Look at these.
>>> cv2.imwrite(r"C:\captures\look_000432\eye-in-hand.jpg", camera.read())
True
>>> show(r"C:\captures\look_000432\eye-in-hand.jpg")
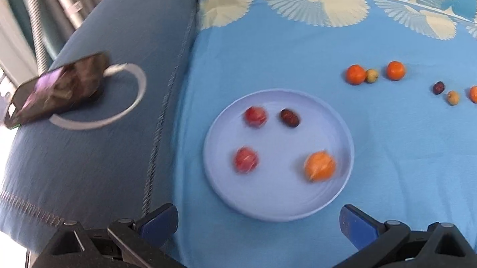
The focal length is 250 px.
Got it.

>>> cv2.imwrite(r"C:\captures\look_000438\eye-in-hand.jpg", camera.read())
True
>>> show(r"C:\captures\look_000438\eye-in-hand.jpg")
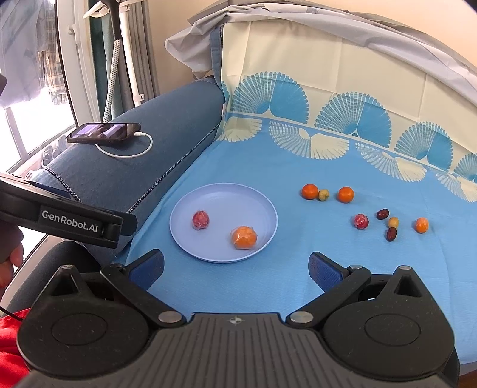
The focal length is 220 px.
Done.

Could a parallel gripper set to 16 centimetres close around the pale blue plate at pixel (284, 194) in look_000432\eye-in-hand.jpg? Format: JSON {"result": false}
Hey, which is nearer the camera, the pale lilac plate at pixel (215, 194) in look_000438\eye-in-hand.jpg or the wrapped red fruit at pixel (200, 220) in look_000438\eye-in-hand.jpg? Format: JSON {"result": "wrapped red fruit"}
